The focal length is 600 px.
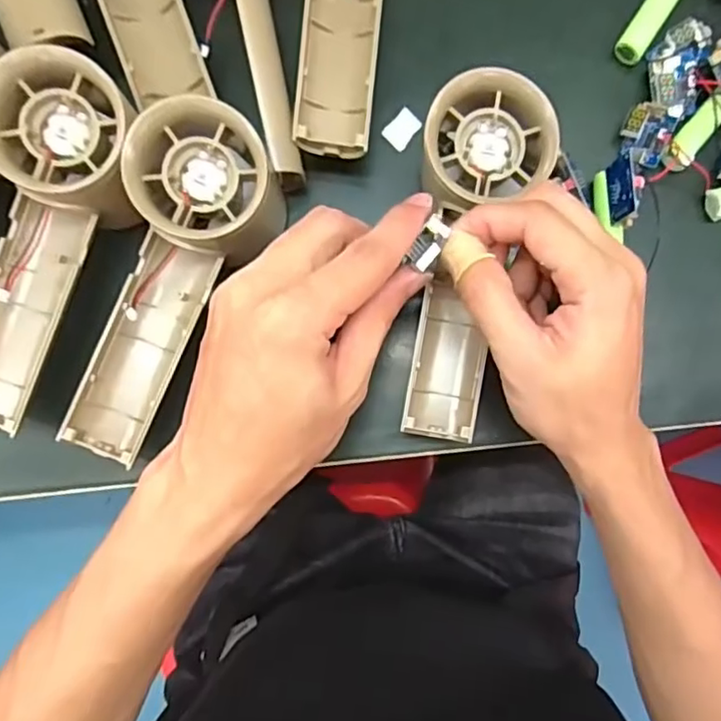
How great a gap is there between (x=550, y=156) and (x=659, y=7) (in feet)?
0.407

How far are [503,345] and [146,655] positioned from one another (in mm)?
201

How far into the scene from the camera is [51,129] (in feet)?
0.929

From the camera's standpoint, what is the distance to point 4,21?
0.300 metres

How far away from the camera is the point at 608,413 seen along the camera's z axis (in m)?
0.237

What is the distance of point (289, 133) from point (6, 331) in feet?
0.510

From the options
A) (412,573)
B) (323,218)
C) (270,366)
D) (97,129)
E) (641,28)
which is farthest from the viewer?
(412,573)

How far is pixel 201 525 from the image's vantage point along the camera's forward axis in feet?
0.784

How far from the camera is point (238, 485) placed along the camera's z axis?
0.234m

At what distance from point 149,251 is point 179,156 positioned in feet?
0.140

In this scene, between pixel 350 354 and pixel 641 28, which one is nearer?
pixel 350 354

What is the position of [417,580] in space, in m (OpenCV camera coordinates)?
(0.045, 0.173, 0.449)

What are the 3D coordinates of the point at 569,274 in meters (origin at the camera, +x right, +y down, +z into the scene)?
(0.081, -0.032, 0.228)

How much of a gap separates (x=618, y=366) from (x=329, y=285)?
0.117 metres

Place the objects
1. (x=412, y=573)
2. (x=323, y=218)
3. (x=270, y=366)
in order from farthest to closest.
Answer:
(x=412, y=573)
(x=323, y=218)
(x=270, y=366)

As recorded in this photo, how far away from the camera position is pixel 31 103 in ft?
0.922

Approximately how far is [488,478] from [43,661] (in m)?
0.336

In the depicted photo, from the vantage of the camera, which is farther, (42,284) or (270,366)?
(42,284)

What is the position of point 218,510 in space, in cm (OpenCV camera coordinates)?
(-5.3, 5.9, 23.7)

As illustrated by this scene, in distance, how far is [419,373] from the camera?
0.284m

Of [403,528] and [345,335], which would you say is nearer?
[345,335]

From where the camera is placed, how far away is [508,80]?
0.261 meters

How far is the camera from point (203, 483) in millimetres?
238
